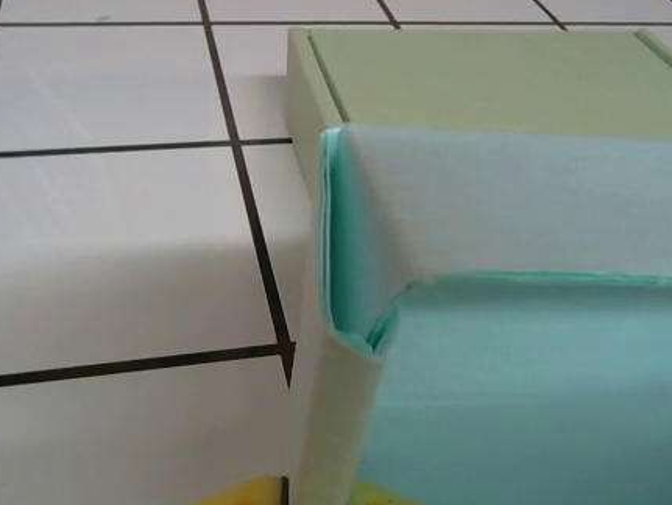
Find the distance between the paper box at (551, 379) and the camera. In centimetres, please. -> 12.1 cm, roughly.
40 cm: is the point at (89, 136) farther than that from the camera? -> No
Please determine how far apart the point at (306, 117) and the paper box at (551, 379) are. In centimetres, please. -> Straight line: 13.1 cm.
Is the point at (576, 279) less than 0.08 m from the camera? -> Yes
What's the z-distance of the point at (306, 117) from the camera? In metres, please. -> The camera is 0.217 m from the point at (306, 117).
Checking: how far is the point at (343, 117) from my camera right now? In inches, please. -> I'd say 7.7 in.
